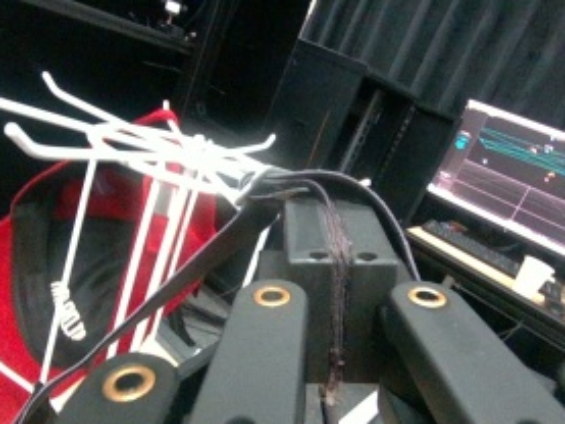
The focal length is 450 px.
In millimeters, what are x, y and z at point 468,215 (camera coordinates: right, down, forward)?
(640, 11, 1532)

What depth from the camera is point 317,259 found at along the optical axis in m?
0.08

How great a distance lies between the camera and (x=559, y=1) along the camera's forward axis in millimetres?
1708

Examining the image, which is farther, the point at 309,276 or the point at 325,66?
the point at 325,66

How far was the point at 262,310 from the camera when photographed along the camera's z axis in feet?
0.23

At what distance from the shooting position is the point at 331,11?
2.19 meters

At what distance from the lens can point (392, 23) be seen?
2.04 m

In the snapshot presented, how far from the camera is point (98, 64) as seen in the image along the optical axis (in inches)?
55.51

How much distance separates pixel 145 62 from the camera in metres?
1.53

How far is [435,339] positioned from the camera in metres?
0.06

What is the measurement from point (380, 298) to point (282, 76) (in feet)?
5.38

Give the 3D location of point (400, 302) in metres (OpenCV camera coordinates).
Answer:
(0.019, 0.015, 0.073)

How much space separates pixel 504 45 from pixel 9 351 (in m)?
1.99

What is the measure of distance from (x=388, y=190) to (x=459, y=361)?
2.02 metres

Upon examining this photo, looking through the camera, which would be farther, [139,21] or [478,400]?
[139,21]

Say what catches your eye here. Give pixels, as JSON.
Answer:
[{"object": "thin dark fabric", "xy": [204, 259]}]

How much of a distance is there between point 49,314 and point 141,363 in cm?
37.5

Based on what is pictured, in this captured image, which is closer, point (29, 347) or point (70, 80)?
point (29, 347)
